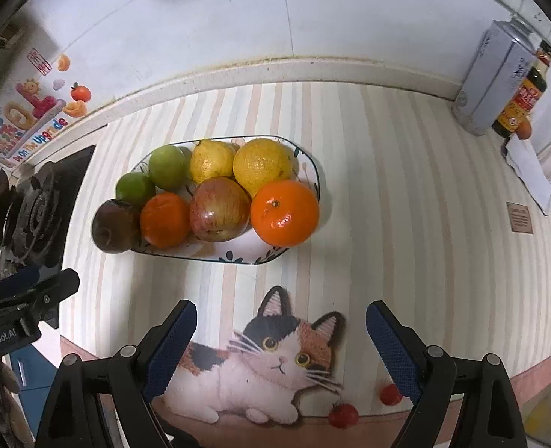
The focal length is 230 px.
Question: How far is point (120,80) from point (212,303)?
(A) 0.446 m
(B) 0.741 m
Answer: (A) 0.446 m

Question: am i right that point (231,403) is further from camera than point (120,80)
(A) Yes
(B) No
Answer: (B) No

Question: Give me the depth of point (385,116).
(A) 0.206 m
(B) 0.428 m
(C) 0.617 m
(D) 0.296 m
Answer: (D) 0.296 m

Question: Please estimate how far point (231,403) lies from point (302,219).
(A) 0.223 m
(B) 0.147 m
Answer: (A) 0.223 m

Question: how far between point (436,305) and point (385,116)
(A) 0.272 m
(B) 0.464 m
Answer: (A) 0.272 m

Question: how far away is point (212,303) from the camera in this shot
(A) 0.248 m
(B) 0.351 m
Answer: (A) 0.248 m

